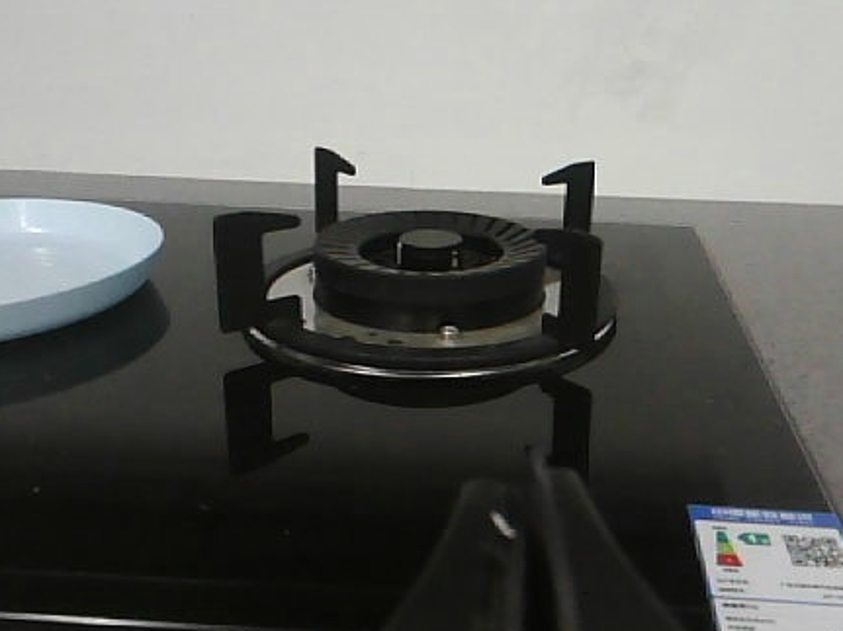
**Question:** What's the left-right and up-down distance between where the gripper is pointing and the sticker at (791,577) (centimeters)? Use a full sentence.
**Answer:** Lining up the fingers on the sticker at (791,577) means moving them 7.5 cm to the right and 9.8 cm down.

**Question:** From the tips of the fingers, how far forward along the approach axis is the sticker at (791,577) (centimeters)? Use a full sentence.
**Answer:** Looking down the gripper's axis, the fingertips are behind the sticker at (791,577) by 12.5 cm.

